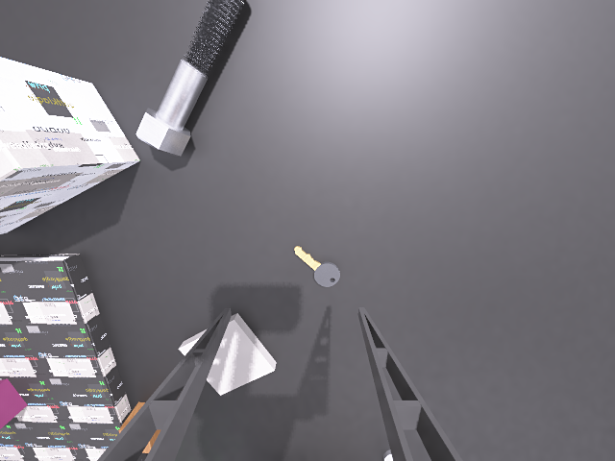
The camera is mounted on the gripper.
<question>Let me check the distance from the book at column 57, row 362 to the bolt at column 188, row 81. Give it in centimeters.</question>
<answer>Somewhere around 25.4 centimeters.</answer>
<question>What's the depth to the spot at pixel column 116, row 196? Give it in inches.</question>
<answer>7.2 inches, roughly.</answer>
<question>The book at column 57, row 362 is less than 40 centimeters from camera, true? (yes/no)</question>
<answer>Yes.</answer>
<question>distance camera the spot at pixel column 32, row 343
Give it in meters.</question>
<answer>Its depth is about 0.211 meters.</answer>
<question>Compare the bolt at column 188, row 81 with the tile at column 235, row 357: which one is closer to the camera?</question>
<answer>The bolt, it seems.</answer>
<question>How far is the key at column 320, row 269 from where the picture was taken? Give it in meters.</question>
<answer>The depth is 0.191 meters.</answer>
